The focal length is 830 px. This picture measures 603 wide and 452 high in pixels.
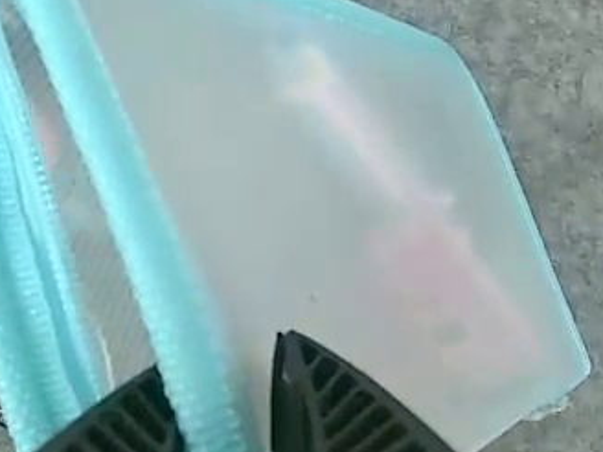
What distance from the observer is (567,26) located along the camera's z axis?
0.309 m

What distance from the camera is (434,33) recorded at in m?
0.298

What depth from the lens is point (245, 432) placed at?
119mm

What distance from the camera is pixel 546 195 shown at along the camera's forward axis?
11.50 inches

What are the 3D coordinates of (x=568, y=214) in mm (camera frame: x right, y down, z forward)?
(95, -4, 292)

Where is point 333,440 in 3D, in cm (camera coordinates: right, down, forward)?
(0.4, 2.8, 10.8)

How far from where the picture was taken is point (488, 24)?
30.3 cm

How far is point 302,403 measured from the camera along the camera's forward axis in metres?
0.118

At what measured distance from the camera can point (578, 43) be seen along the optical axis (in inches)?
12.15

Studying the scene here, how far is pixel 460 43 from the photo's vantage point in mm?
299

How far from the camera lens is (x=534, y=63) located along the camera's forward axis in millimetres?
303

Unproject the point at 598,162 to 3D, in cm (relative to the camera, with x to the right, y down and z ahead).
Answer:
(10.7, -2.3, 29.9)

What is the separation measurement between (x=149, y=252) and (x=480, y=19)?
219 millimetres
